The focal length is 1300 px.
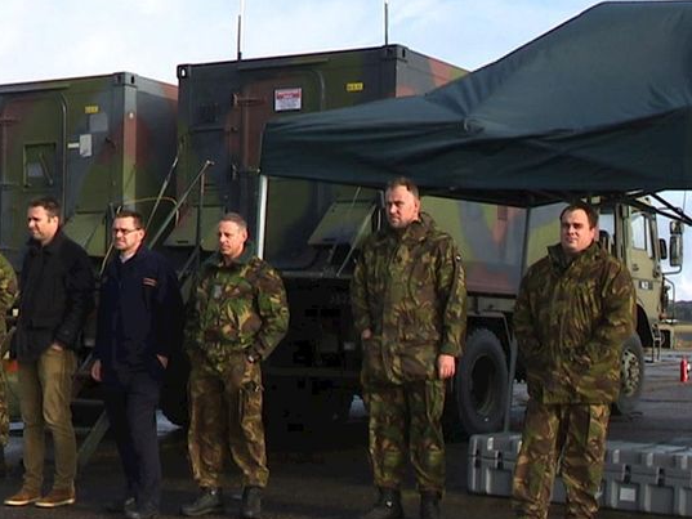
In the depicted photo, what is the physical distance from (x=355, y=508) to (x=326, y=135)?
7.35ft

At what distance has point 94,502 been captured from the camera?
8.02 meters

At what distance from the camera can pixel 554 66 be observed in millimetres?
7991

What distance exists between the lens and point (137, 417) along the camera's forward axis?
24.0ft

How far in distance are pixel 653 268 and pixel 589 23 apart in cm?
746

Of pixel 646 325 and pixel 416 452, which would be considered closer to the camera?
pixel 416 452

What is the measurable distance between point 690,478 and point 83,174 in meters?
6.59

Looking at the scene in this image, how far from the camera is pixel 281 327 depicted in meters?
7.27

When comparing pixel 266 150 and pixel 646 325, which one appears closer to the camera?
pixel 266 150

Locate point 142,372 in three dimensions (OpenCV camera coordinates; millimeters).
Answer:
(-1114, 626, 7294)

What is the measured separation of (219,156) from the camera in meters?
11.5

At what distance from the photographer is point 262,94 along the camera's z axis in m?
11.3

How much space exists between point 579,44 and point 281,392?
4.84 metres

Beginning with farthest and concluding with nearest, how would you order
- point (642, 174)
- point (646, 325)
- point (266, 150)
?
1. point (646, 325)
2. point (266, 150)
3. point (642, 174)

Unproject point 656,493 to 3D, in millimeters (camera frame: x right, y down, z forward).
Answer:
(1844, 1397, 7580)

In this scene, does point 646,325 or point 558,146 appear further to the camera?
point 646,325

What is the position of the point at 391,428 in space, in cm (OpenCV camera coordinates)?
(24, 92, 704)

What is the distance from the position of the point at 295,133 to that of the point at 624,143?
207cm

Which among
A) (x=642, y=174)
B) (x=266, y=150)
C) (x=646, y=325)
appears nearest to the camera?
(x=642, y=174)

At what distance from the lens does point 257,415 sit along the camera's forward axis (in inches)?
287

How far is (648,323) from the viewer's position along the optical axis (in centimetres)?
1490

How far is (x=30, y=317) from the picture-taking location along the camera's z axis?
309 inches

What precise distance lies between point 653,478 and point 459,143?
2317mm
